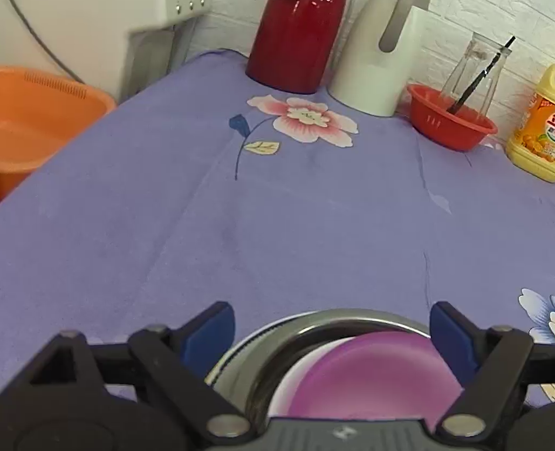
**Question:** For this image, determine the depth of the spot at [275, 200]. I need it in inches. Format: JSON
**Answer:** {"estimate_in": 14.8}

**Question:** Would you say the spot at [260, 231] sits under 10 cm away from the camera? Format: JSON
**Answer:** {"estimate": false}

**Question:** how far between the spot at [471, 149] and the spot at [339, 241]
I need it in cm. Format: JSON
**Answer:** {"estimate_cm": 49.0}

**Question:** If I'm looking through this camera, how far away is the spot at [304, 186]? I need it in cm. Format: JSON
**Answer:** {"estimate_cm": 40.9}

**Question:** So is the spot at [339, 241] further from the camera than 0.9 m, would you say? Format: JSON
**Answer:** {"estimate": false}

